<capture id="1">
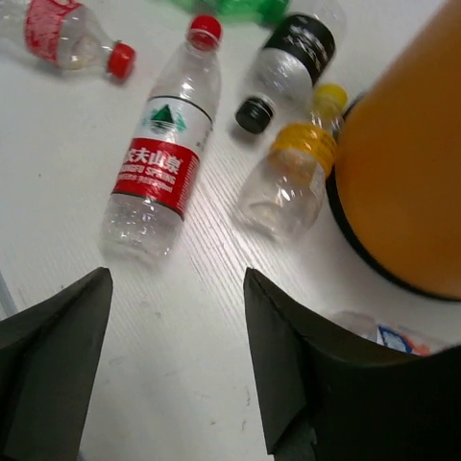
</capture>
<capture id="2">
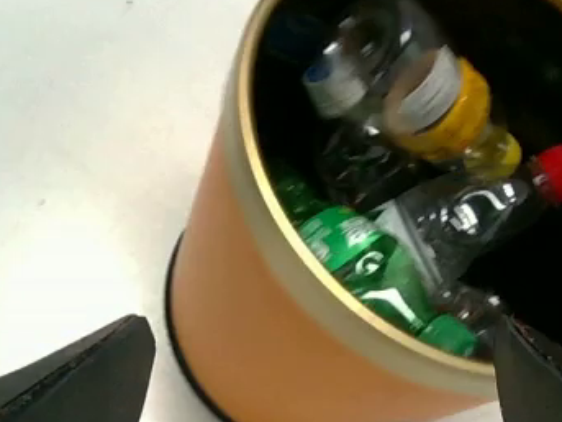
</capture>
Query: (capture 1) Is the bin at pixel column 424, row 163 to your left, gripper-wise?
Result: No
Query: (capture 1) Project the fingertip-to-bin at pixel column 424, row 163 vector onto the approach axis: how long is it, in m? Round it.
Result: 0.10 meters forward.
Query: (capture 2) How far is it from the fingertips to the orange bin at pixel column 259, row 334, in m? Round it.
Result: Approximately 0.16 meters.
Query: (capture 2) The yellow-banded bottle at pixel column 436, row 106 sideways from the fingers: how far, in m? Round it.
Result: 0.05 meters right.
